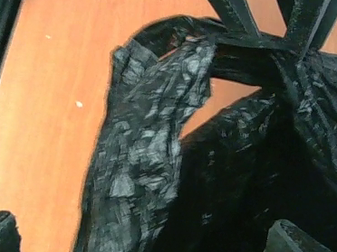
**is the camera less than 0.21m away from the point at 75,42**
no

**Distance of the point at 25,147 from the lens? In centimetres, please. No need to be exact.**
Somewhere near 39cm.

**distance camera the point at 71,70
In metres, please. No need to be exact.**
Estimated at 0.43m.

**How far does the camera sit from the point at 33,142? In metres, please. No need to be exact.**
Approximately 0.40m.

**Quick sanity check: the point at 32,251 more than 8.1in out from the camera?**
yes

